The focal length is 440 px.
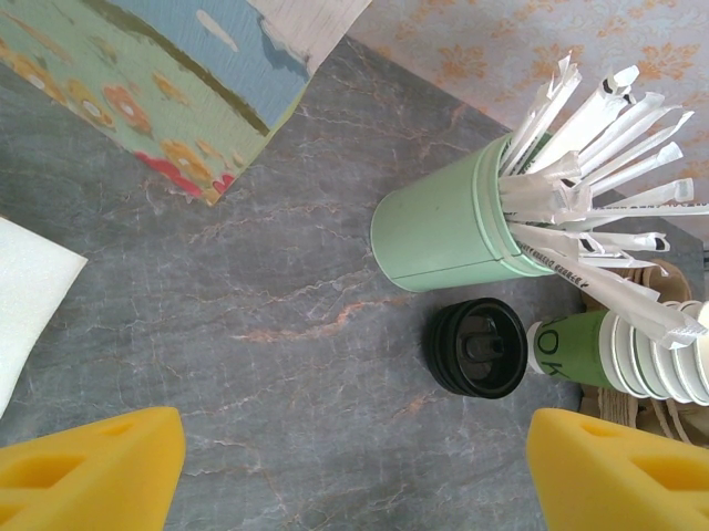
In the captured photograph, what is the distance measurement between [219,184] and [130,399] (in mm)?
163

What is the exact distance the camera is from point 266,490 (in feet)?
1.11

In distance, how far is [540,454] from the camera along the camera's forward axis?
0.09 meters

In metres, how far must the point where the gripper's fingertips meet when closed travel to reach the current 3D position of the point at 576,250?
0.19

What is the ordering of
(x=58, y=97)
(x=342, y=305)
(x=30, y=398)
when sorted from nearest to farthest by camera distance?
1. (x=30, y=398)
2. (x=58, y=97)
3. (x=342, y=305)

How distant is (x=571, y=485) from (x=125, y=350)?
30.2cm

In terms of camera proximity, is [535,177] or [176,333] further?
[176,333]

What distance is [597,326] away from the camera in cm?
41.9

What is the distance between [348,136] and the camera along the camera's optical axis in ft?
1.38

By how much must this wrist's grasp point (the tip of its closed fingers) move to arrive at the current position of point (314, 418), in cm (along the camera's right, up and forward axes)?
(-3.1, -9.3, 27.0)

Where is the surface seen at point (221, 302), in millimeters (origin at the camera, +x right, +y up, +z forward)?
(-101, -28, 342)

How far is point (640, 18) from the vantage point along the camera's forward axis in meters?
0.38

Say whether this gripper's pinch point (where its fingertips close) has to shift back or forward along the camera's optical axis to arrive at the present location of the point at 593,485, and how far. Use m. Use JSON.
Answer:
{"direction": "back", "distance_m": 0.023}

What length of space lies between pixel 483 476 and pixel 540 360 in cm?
13.8

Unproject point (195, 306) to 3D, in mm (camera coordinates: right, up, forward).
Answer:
(-117, -31, 332)

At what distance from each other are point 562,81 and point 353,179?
205mm

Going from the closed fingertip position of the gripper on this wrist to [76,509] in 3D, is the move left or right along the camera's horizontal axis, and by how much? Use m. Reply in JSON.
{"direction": "left", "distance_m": 0.039}

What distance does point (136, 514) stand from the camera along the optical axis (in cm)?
7.6

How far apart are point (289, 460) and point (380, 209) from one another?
233 mm

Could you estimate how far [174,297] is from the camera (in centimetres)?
32.6

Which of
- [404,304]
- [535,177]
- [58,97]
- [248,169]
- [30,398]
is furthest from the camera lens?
[404,304]

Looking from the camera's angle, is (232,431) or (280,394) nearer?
(232,431)

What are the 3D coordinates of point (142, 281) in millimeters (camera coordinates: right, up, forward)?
(-151, -11, 317)

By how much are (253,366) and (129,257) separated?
12.4 cm

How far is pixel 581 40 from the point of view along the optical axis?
1.336 ft

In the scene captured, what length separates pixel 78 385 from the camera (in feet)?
0.95
